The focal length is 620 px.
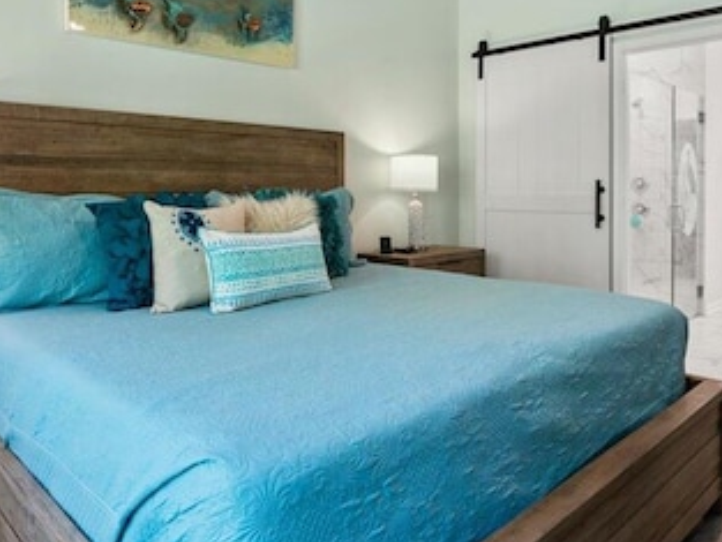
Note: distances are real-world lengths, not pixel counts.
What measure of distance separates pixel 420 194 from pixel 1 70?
2.63 m

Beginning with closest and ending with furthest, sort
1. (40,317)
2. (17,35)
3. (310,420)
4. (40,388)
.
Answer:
(310,420) → (40,388) → (40,317) → (17,35)

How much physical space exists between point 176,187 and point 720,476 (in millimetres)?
2520

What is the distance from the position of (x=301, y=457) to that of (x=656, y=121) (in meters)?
4.75

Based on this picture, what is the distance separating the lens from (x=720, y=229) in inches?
219

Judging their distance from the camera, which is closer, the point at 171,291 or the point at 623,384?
the point at 623,384

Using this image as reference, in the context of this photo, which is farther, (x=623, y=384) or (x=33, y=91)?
(x=33, y=91)

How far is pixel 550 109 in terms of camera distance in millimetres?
3931

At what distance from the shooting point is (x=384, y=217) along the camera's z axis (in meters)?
4.08

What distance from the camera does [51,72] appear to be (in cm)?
263

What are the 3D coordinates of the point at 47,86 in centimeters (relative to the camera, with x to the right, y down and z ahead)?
(-131, -78, 263)

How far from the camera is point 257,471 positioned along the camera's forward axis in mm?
1002

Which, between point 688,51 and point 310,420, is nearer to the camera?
point 310,420

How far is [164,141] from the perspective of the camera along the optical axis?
9.64ft

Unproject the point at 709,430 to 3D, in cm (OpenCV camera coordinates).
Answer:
(116, 52, 207)

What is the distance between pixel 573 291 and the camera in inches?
91.7

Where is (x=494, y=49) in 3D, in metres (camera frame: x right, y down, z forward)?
(0.95, -1.57, 4.18)

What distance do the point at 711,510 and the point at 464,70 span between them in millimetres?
3247

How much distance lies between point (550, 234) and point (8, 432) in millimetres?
3243

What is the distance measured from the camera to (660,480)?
70.6 inches

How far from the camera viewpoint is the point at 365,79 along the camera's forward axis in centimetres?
382

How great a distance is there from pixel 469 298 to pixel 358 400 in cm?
107

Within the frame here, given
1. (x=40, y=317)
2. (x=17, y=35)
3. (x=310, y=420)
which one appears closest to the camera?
(x=310, y=420)
